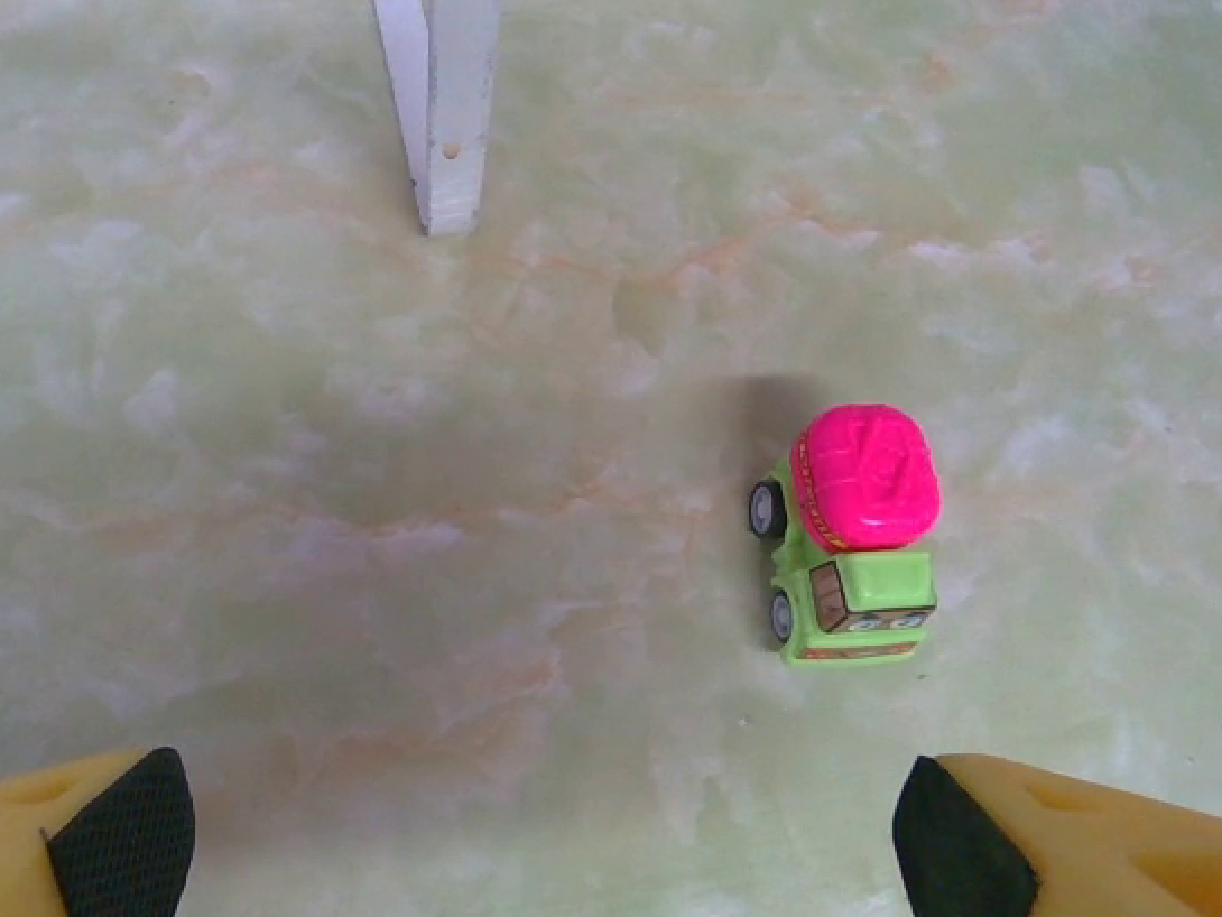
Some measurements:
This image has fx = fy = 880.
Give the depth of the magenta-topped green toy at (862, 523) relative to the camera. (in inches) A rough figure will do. 7 in.
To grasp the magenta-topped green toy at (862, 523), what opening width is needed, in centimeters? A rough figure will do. 4 cm.
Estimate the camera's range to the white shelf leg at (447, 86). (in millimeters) 156 mm.
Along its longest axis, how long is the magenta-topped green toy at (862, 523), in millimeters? 53 mm.
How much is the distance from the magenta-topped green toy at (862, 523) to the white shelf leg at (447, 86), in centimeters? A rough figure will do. 11 cm.
